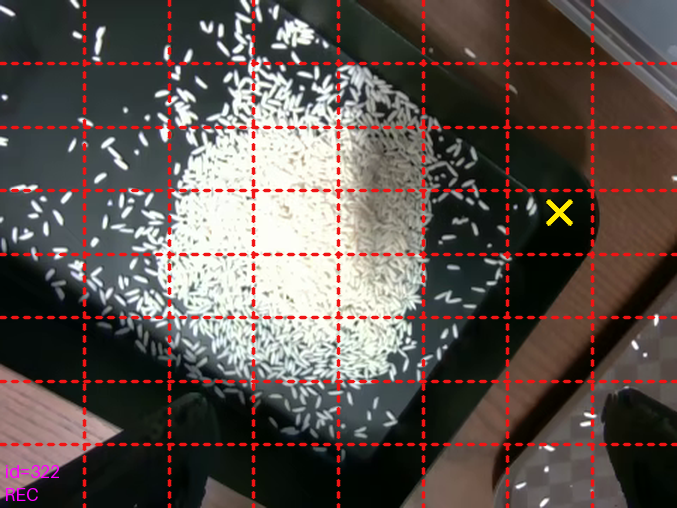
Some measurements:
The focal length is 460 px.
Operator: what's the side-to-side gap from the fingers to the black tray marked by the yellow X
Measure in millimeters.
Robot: right: 71
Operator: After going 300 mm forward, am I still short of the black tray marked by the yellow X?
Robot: no
